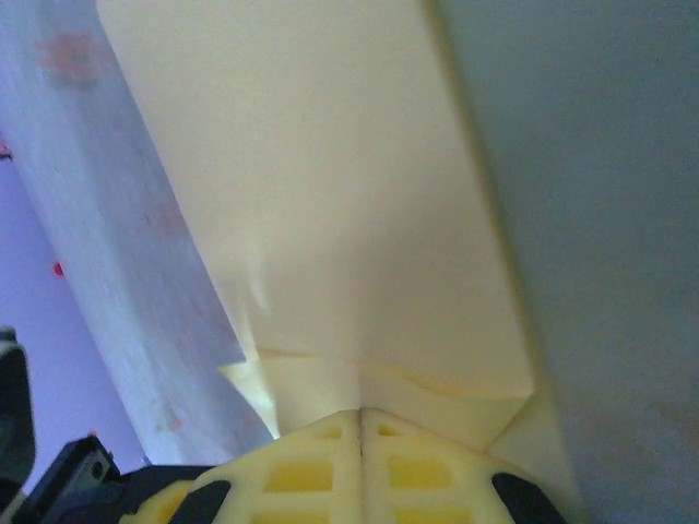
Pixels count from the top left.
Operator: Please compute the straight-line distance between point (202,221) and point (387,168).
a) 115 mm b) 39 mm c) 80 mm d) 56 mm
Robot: c
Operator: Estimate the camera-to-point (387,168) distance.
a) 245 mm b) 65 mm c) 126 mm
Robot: b
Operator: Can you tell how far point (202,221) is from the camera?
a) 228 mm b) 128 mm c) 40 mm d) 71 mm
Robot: b
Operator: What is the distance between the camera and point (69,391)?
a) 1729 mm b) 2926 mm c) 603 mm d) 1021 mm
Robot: c
